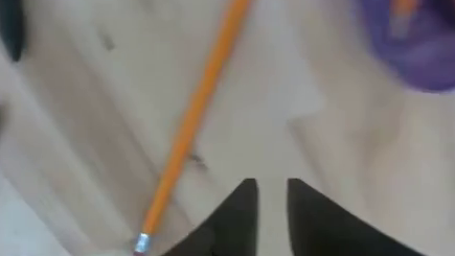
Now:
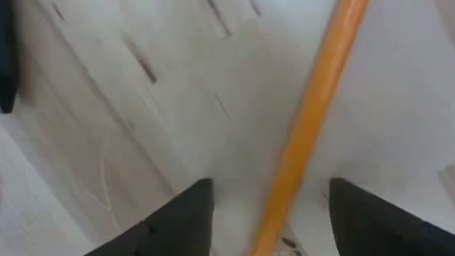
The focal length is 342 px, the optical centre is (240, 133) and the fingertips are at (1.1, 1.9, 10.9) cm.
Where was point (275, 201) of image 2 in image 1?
[186, 132]
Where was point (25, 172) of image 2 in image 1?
[28, 101]
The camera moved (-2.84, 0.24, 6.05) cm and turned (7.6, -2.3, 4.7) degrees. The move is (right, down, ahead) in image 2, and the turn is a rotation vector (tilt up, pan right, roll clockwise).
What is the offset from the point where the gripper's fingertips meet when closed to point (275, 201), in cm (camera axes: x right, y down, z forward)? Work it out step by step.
Match in image 1: (186, 132)
Lens distortion: small
With the camera's turn undone = (186, 132) rotated by (-7.6, 2.3, -4.7) degrees = (202, 181)
Disparity in x = 202 − 275 = -73 px
Pixels from centre = 202 − 240 = -38 px
Depth = (focal length × move right − pixels from centre × move ahead) / disparity = (342 × (-2.84) − (-38) × 6.05) / (-73) = (-971.28 − (-229.9)) / (-73) = -741.38 / (-73) = 10.2 cm
Right of the camera = (x − centre x) × depth / focal length = (275 − 240) × 10.2 / 342 = 1.0 cm
Down from the camera = (y − centre y) × depth / focal length = (201 − 133) × 10.2 / 342 = 2.0 cm
Offset = (right, down, depth) − fingertips = (1.0, 2.0, 10.2) − (1.1, 1.9, 10.9) = (-0.1, 0.1, -0.7) cm
Between the fingers? yes
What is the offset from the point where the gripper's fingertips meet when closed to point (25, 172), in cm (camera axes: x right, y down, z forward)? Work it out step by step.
Match in image 1: (28, 101)
Lens distortion: small, but the shift is too small to rely on once the turn is undone
Depth by eye ≈ 9.8 cm
Right of the camera = (x − centre x) × depth / focal length = (25 − 240) × 9.8 / 342 = -6.2 cm
Down from the camera = (y − centre y) × depth / focal length = (172 − 133) × 9.8 / 342 = 1.1 cm
Offset = (right, down, depth) − fingertips = (-6.2, 1.1, 9.8) − (1.1, 1.9, 10.9) = (-7.3, -0.8, -1.1) cm
Between the fingers? no
